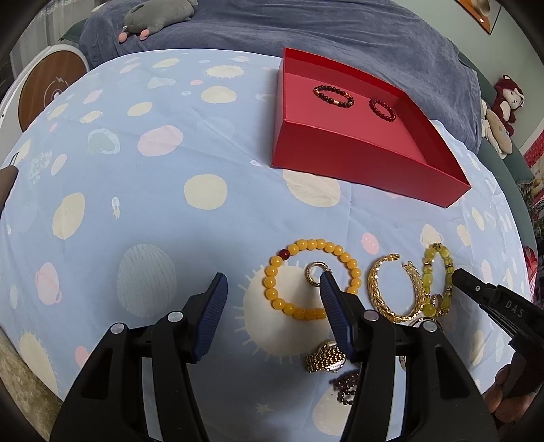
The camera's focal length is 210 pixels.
**Report the depth value at the spot at 124,120. Tell me briefly.**
I'd estimate 177 mm.

**How much farther than the spot at 339,146 is the spot at 439,125 from the camera? Tell me briefly.**
That's about 208 mm.

**Give the depth of the spot at 133,199 relative to the camera. Tell me briefly.**
Around 136 mm.

**Depth estimate for the spot at 330,133, please. Tell me briefly.**
138 mm.

**How far does the spot at 247,374 lie from the point of view of this shot? Tell me briefly.**
Maybe 98 mm.

**Distance of the spot at 352,238 from the lens? Tell me briefly.**
Looks like 156 mm.

**How long would a straight line from the spot at 439,125 to the spot at 133,199 be? Tell me briefly.**
About 606 mm, straight-line.

